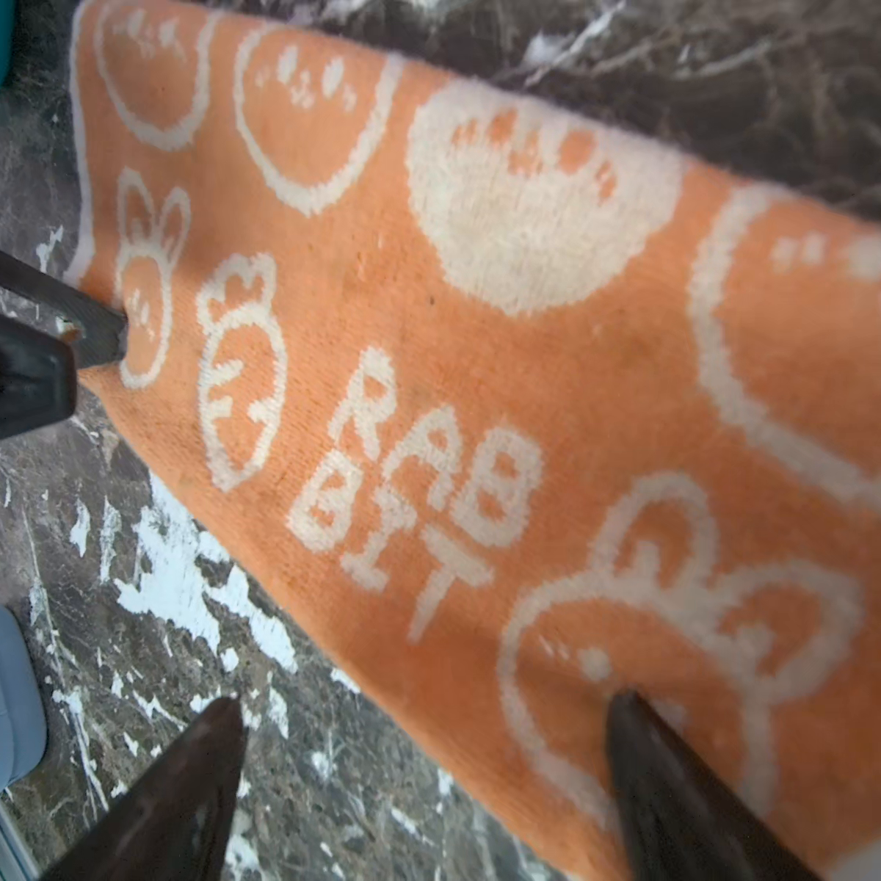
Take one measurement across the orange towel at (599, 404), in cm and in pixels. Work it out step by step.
Actual size ≈ 12.5 cm
Edge pixels: (466, 786), (686, 156)
Size in pixels = √((686 - 466)² + (786 - 156)²) = 667 px
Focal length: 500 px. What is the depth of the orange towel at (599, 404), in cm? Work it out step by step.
Depth = focal length × actual size / size in pixels = 500 × 12.5 / 667 = 9.4 cm
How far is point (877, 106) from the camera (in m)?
0.077
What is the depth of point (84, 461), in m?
0.219
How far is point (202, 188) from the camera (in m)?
0.143
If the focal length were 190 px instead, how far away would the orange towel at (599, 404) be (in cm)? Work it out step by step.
Depth = focal length × actual size / size in pixels = 190 × 12.5 / 667 = 3.6 cm
